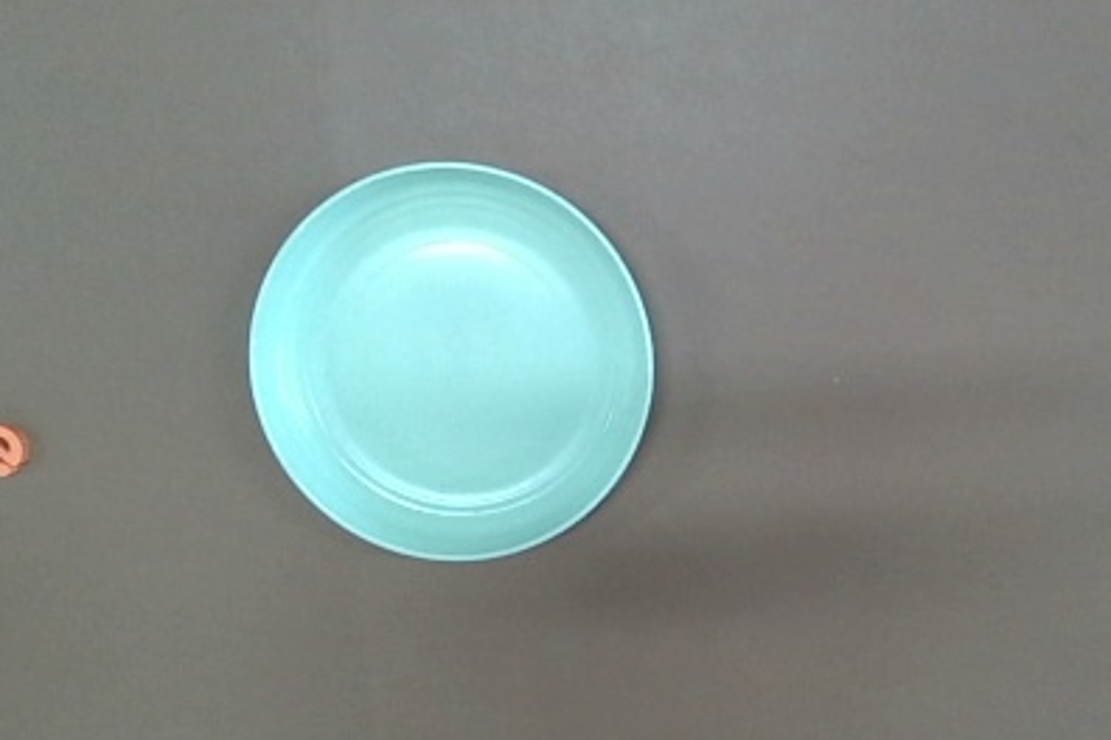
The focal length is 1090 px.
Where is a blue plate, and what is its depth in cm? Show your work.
Pixel: (450, 343)
Edges: (251, 361), (652, 361)
Size in pixels = 652 - 251 = 401 px
Real size ≈ 19.8 cm
Depth = focal length × real size / size in pixels = 1090 × 19.8 / 401 = 53.8 cm
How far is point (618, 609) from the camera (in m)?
0.58
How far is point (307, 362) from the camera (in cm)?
55.0
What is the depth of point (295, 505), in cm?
57.1
